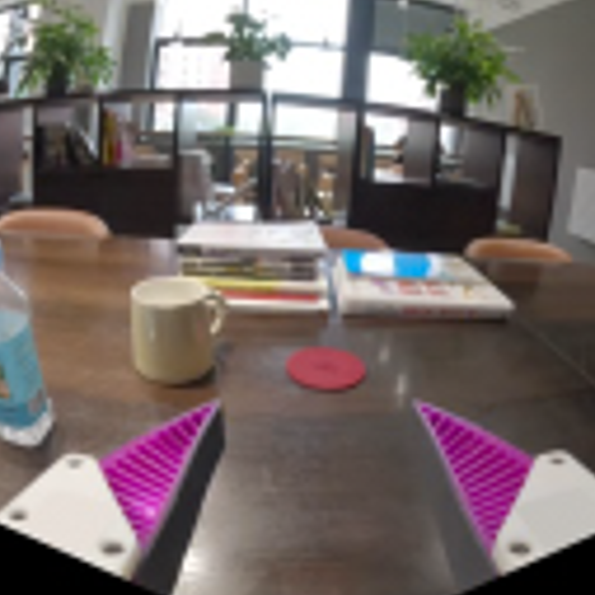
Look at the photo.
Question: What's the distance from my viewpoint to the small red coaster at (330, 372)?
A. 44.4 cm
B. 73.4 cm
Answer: A.

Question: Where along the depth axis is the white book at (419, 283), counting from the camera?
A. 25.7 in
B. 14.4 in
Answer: A.

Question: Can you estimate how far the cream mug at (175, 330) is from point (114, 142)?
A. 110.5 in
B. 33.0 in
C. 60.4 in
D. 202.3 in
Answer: C.

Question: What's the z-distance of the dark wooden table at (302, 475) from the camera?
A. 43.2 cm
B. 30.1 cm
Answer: B.

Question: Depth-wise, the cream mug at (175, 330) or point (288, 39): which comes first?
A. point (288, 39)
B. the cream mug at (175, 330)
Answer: B.

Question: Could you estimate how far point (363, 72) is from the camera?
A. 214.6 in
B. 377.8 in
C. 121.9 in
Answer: A.

